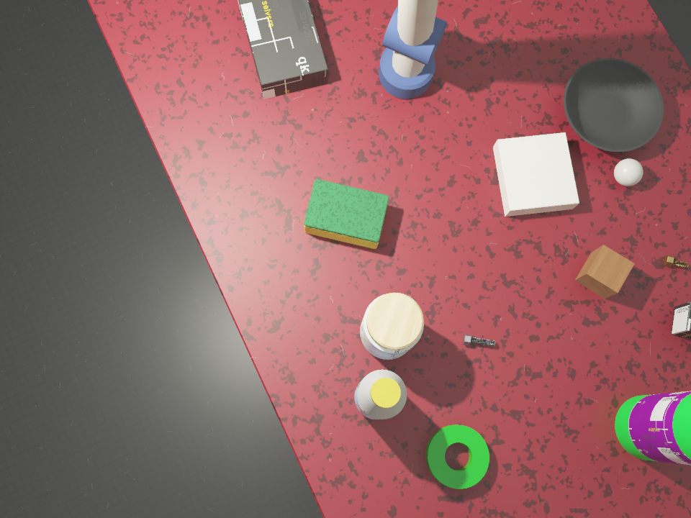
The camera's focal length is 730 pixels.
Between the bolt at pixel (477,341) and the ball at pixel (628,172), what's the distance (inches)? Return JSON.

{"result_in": 11.3}

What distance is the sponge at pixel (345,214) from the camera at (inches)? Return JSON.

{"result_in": 35.0}

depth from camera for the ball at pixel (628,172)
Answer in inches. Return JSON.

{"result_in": 36.1}

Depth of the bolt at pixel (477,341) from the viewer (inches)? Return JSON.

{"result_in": 35.1}

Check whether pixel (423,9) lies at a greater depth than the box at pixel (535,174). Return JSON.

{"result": false}

